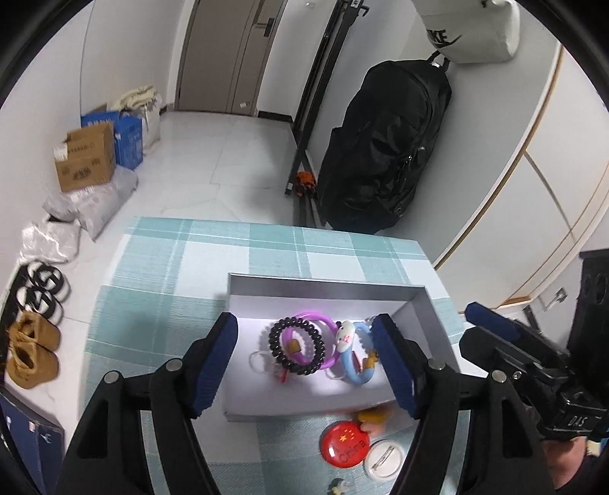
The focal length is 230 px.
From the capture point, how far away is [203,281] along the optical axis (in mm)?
217

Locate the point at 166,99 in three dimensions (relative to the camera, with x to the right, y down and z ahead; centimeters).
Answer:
(-134.1, -155.6, 159.2)

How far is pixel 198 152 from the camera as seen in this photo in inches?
48.64

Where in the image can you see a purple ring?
(319, 317)

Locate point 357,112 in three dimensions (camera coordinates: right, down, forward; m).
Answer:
(0.120, -0.328, 0.438)

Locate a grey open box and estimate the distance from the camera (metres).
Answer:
(323,286), 0.183 metres

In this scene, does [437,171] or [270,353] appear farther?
[437,171]

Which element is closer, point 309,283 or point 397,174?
point 309,283

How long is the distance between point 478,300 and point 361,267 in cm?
70.8

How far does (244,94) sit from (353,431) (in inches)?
97.48

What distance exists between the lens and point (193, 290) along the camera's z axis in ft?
0.676

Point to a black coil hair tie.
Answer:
(296, 346)

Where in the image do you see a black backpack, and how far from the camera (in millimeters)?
(385, 152), 393 millimeters

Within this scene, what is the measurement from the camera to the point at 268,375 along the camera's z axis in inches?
6.81

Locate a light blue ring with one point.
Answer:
(352, 367)

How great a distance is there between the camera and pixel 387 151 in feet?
1.276

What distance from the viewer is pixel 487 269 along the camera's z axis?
50.8 cm

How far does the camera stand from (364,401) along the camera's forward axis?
175 millimetres

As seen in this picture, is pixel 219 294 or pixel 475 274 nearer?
pixel 219 294

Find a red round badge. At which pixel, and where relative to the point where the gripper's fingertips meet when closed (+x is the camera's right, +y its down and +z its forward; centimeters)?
(345,443), offset (3.3, 10.9, 0.9)

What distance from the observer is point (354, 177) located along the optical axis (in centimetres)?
46.4

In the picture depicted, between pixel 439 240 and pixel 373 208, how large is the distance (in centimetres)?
15.5

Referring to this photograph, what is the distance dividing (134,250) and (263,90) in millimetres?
2283
